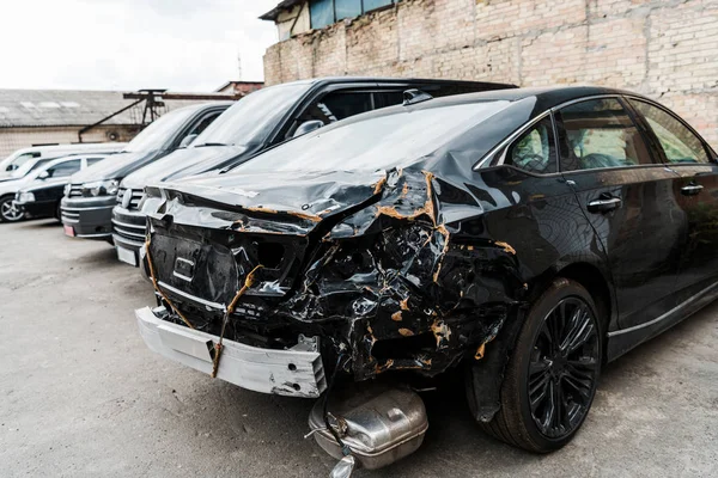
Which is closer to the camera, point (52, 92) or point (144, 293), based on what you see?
point (144, 293)

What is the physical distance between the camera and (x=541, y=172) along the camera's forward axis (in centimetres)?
249

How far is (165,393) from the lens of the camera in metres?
3.26

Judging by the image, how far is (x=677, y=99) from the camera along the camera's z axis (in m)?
7.22

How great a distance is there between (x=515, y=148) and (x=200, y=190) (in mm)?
1418

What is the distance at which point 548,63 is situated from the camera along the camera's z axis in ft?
28.5

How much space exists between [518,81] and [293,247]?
26.6ft

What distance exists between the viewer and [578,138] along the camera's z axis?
281cm

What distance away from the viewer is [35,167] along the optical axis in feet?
41.2

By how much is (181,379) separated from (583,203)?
258 cm

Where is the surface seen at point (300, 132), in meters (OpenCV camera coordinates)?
(-0.51, -0.94, 4.79)

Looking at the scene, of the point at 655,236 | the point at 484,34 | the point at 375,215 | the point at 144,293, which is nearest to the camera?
the point at 375,215

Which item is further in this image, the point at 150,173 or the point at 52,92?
the point at 52,92

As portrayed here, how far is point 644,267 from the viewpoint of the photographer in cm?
292

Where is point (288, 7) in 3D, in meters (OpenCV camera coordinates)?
(-2.00, -6.61, 15.56)

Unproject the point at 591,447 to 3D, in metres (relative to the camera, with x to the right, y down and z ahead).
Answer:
(1.07, 0.96, 2.51)

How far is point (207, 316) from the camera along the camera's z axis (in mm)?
2389

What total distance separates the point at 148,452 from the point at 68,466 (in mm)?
356

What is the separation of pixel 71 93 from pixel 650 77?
3257 centimetres

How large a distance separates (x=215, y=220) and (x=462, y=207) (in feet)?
3.32

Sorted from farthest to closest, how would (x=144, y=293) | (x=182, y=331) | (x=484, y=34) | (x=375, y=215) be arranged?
(x=484, y=34)
(x=144, y=293)
(x=182, y=331)
(x=375, y=215)

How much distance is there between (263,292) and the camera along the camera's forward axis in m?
2.12

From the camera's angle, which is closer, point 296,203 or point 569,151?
point 296,203
